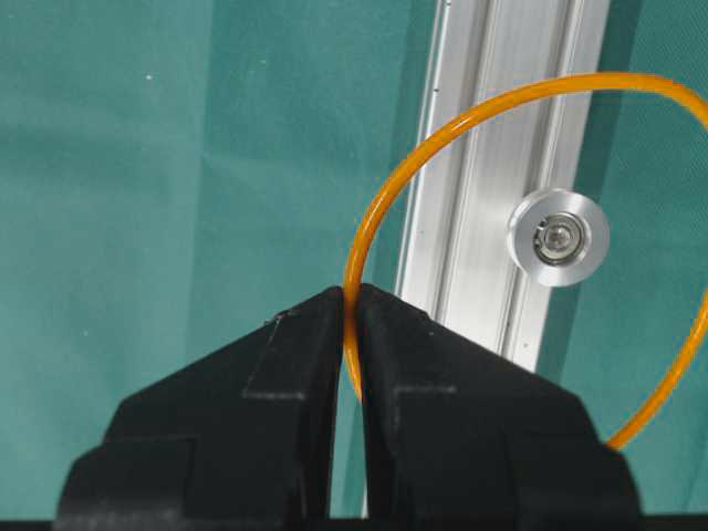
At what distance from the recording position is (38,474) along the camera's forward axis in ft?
1.12

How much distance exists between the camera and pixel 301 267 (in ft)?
1.04

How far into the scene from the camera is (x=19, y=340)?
0.32 metres

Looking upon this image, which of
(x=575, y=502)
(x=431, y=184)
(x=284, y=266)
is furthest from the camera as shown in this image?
(x=284, y=266)

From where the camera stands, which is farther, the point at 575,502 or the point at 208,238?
the point at 208,238

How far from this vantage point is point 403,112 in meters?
0.30

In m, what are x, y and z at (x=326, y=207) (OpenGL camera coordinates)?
(-0.010, 0.030, -0.309)

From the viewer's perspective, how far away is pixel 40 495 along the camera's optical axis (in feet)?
1.14

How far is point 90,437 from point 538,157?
0.783 ft

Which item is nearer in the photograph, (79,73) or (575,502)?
(575,502)

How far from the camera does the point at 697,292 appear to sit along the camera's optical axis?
12.98 inches

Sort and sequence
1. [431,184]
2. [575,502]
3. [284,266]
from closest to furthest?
[575,502], [431,184], [284,266]

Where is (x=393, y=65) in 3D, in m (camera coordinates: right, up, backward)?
(0.018, 0.086, -0.293)

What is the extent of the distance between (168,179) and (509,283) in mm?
148

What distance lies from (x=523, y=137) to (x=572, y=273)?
0.06 metres

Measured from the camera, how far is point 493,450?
0.07 metres

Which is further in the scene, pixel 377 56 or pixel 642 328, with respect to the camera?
pixel 642 328

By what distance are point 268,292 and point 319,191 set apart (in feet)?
0.17

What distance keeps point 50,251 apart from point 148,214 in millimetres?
46

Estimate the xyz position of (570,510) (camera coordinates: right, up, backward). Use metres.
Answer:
(0.021, -0.022, -0.067)

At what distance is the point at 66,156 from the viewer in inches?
11.71

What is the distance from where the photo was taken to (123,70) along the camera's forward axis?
0.29m

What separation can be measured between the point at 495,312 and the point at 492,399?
216 mm
